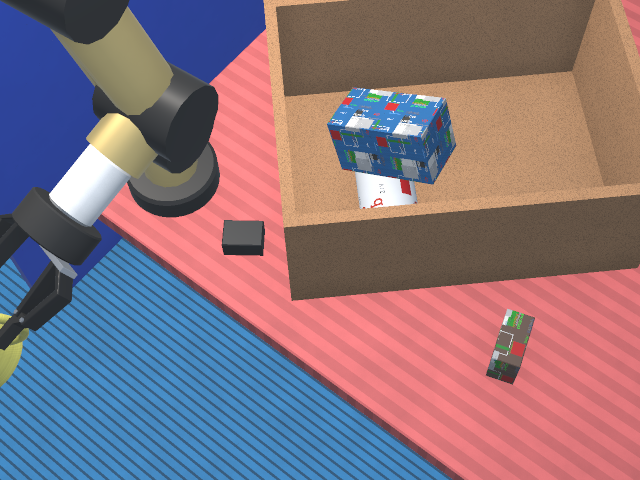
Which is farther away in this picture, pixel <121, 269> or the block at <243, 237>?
Pixel <121, 269>
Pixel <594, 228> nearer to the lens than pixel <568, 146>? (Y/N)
Y
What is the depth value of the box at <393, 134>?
Approximately 101.8 cm
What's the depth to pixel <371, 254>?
Approximately 102.2 cm
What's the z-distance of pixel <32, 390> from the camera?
Approximately 186.6 cm
